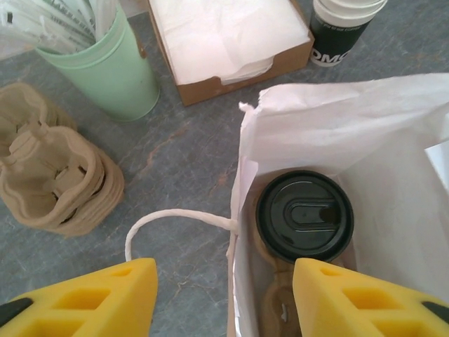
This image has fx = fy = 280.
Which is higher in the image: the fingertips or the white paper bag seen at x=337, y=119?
the white paper bag seen at x=337, y=119
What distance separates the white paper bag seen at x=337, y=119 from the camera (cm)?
17 cm
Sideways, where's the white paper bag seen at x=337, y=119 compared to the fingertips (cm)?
right 7 cm
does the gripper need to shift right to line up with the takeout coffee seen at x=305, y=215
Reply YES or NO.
YES
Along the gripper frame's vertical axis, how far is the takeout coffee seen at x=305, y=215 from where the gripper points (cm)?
down 7 cm
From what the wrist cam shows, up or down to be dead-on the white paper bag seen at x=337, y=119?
up
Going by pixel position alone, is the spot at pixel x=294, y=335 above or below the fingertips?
below
